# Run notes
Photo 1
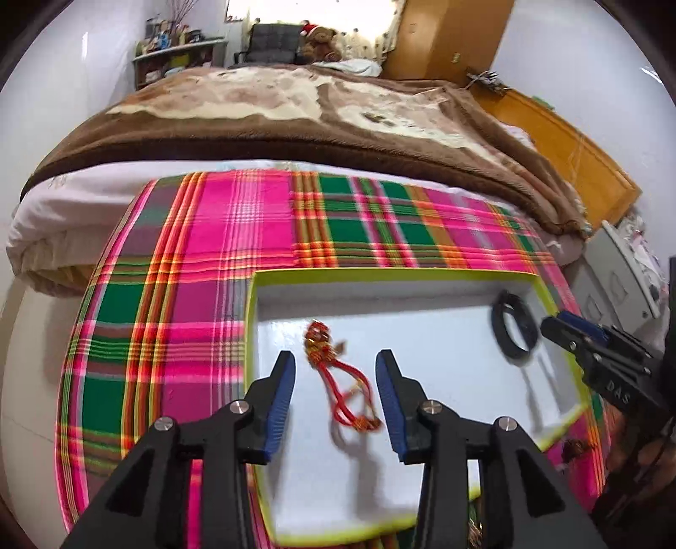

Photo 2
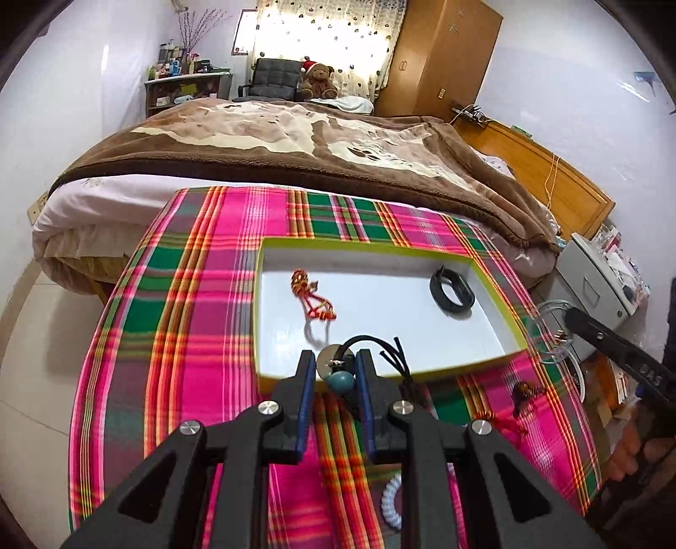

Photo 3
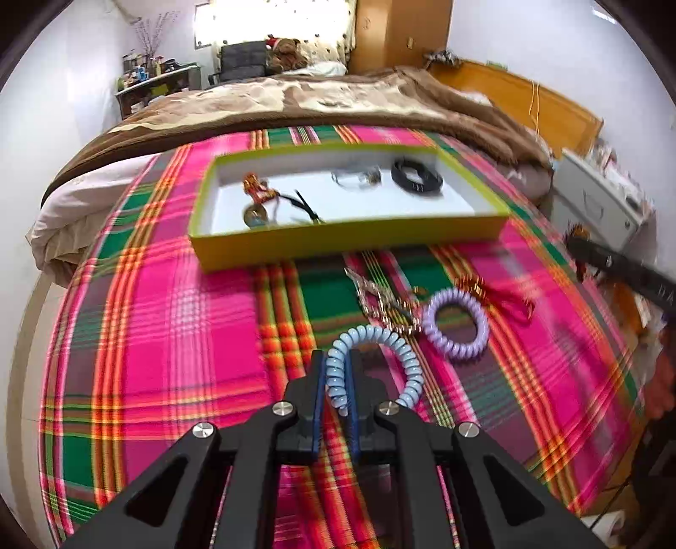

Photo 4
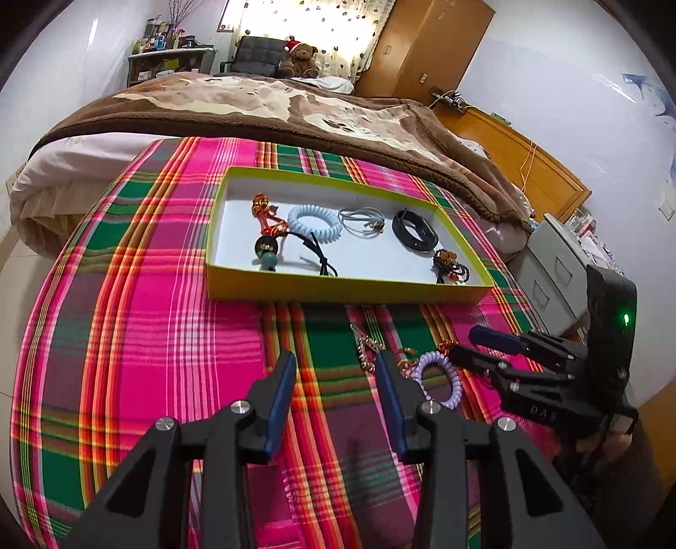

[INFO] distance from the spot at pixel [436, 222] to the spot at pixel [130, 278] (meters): 0.359
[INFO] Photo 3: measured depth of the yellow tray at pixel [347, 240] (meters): 0.183
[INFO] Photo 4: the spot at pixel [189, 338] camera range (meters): 0.145
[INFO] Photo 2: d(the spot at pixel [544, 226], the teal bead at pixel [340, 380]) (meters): 1.067
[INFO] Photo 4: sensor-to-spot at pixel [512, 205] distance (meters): 0.726
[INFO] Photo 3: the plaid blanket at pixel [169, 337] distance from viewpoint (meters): 0.140
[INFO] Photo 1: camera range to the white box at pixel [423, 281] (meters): 0.188
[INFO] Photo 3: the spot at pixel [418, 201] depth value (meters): 0.250
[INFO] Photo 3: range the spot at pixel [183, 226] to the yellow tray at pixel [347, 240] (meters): 0.152
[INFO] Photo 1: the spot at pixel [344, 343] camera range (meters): 0.168
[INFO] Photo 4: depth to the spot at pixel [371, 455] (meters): 0.136
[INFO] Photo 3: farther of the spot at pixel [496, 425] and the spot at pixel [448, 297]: spot at pixel [448, 297]
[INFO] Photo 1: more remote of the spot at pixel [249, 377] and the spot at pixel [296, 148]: spot at pixel [296, 148]
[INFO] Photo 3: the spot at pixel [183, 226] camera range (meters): 0.207
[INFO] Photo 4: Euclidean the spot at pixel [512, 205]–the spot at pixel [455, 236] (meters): 0.677
